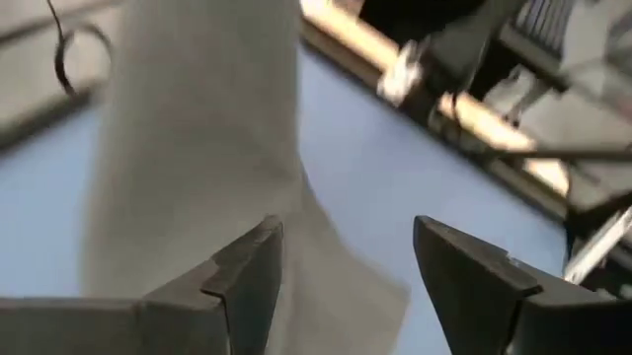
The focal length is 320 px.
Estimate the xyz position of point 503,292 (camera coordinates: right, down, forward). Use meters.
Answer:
(0.036, 0.022, 0.062)

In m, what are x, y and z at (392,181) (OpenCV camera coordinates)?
(0.124, 0.002, 0.538)

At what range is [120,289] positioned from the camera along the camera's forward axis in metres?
0.315

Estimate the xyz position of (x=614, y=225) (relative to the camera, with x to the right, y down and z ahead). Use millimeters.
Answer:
(497, 75, 531)

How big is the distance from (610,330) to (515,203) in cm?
66.5

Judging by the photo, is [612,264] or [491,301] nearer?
[491,301]

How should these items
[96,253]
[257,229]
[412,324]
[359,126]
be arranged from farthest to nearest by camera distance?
[359,126], [412,324], [96,253], [257,229]

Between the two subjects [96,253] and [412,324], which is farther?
[412,324]

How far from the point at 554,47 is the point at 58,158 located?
1.047 meters

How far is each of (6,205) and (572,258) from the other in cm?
82.6

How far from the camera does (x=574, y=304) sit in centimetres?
5.4

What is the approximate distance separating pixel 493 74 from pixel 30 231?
101.9 centimetres

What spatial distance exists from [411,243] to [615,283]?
458 mm

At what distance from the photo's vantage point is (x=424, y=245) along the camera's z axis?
9.8 cm

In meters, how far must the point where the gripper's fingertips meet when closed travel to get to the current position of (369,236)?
0.375

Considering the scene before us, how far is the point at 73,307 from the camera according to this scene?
35mm

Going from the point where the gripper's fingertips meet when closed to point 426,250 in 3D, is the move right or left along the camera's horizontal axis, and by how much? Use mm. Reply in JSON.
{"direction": "right", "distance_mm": 22}

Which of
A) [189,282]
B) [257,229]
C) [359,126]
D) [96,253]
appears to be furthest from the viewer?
[359,126]

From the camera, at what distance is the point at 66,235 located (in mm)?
329

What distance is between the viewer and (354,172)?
0.520 metres

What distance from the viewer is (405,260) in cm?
47.5

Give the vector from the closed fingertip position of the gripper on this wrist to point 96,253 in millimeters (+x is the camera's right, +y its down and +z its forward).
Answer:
(-236, 55, 212)

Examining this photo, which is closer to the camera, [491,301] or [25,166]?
[491,301]

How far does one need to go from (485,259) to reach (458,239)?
0.012 metres

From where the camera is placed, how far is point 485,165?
2.051 feet

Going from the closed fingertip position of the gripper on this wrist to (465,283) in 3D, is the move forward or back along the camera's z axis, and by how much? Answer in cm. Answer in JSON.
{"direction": "back", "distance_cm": 3.4}

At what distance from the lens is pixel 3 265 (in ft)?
0.978
